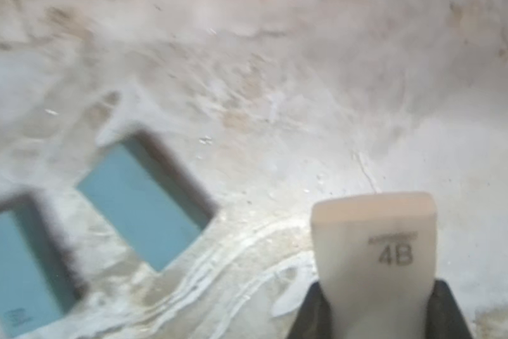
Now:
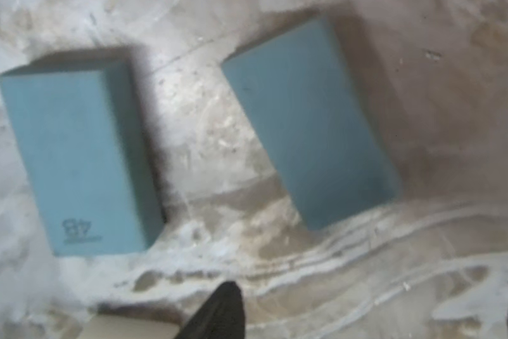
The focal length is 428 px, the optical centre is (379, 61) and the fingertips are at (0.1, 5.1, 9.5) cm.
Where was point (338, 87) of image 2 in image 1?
[143, 178]
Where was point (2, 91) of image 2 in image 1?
out of view
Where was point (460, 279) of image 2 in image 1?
[280, 281]
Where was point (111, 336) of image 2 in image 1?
out of view
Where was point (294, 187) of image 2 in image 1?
[138, 247]
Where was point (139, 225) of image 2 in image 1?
[54, 302]
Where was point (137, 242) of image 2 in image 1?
[55, 313]
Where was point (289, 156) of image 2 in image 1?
[129, 228]
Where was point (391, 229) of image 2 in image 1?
[222, 259]
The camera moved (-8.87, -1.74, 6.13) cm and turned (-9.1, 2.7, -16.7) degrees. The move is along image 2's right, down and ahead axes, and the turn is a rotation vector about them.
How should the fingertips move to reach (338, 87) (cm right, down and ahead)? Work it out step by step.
In image 1: (143, 178)
Lens distortion: small
With the camera's turn undone = (143, 178) rotated by (9.1, -2.7, 16.7) degrees = (106, 35)
Disparity in x = 106 - 338 = -232 px
Pixels from centre = 106 - 379 = -273 px
Depth = (focal length * move right - pixels from centre * move ahead) / disparity = (428 * (-8.87) - (-273) * 6.13) / (-232) = (-3796.36 - (-1673.49)) / (-232) = -2122.87 / (-232) = 9.2 cm
Right of the camera = (x - centre x) * depth / focal length = (338 - 379) * 9.2 / 428 = -0.9 cm
Down from the camera = (y - centre y) * depth / focal length = (87 - 61) * 9.2 / 428 = 0.6 cm
Offset = (right, down, depth) - fingertips = (-0.9, 0.6, 9.2) - (0.1, 5.1, 9.5) = (-1.0, -4.5, -0.3) cm
Would closing now pinch that exact spot? no
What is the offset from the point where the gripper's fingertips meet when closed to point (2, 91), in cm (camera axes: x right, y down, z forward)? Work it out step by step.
In image 1: out of view, so can't triangulate
Depth by eye ≈ 9.2 cm
Right of the camera = (x - centre x) * depth / focal length = (2 - 379) * 9.2 / 428 = -8.1 cm
Down from the camera = (y - centre y) * depth / focal length = (91 - 61) * 9.2 / 428 = 0.6 cm
Offset = (right, down, depth) - fingertips = (-8.1, 0.6, 9.2) - (0.1, 5.1, 9.5) = (-8.2, -4.5, -0.3) cm
Would closing now pinch that exact spot? no
